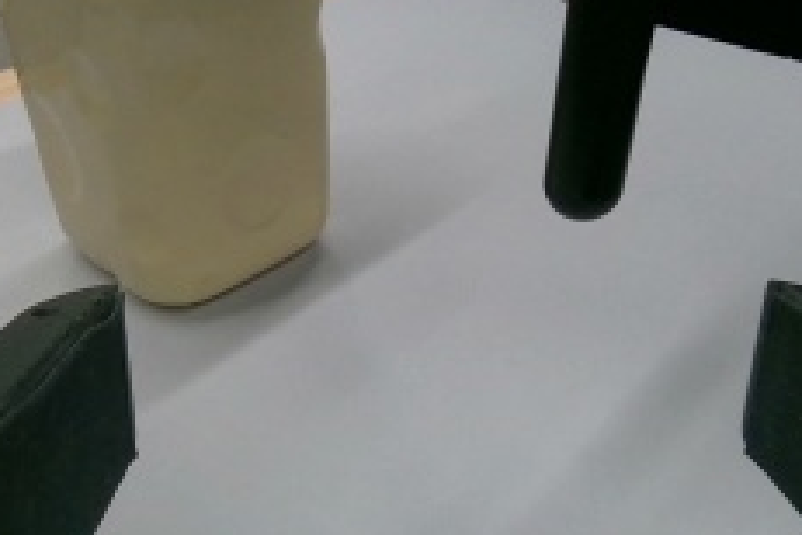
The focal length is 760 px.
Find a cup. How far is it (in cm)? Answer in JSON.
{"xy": [161, 1], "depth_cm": 19.3}
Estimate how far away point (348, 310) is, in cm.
26.0
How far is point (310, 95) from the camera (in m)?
0.243
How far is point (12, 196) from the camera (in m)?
0.322
